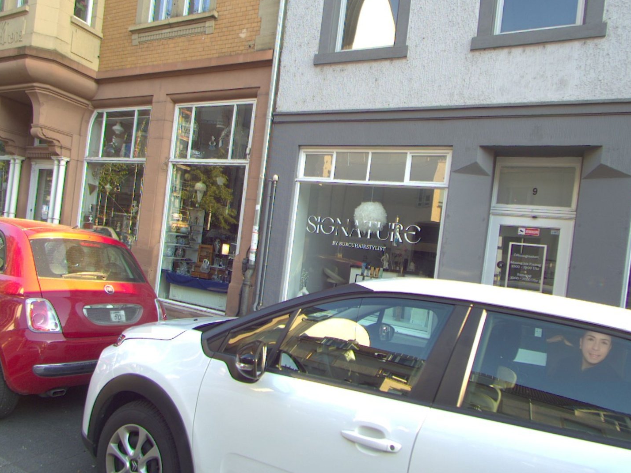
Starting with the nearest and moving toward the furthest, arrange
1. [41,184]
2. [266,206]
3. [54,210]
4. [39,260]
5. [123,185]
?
1. [39,260]
2. [266,206]
3. [54,210]
4. [41,184]
5. [123,185]

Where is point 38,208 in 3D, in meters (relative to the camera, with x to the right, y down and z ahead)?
(-6.64, -0.64, 10.32)

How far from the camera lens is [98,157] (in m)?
9.74

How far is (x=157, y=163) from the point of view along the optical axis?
833 centimetres

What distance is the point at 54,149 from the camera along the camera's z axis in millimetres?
9088

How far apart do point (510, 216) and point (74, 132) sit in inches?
343

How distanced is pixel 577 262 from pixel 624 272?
18.8 inches

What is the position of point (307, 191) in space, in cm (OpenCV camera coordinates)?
(-15, -72, 739)

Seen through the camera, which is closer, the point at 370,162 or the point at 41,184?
the point at 370,162

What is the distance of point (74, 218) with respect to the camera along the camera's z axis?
9403mm

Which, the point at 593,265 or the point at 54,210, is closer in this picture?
the point at 593,265

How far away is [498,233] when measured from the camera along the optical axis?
20.1 feet

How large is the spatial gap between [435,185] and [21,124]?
937 centimetres

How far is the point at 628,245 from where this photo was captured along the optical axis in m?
5.00

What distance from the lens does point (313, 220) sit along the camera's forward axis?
8.00 m

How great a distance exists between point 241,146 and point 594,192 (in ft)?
18.0

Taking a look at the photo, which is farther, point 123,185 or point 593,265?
point 123,185

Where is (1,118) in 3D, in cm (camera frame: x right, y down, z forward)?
(-690, -250, 954)

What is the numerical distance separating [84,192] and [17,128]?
2.22 meters

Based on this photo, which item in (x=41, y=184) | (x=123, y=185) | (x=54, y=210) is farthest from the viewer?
(x=123, y=185)

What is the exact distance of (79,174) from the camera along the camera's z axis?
9.44m

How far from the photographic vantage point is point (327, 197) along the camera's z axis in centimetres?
849

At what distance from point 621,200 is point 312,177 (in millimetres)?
4019
